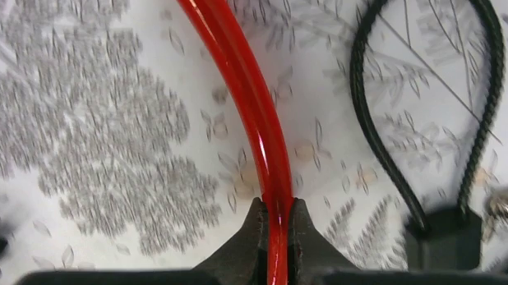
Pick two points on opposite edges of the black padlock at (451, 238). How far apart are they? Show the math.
Actual size ≈ 3.5 cm
Edge pixels: (405, 238), (481, 238)
Apparent size = 481 - 405 = 76 px
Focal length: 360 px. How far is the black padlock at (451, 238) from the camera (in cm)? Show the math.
Distance from the camera = focal length × actual size / apparent size = 360 × 3.5 / 76 = 16.6 cm
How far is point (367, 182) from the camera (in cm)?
16.1
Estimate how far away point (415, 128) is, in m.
0.152
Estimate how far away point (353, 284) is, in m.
0.034
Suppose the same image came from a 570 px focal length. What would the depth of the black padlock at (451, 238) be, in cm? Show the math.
Distance from the camera = focal length × actual size / apparent size = 570 × 3.5 / 76 = 26.2 cm
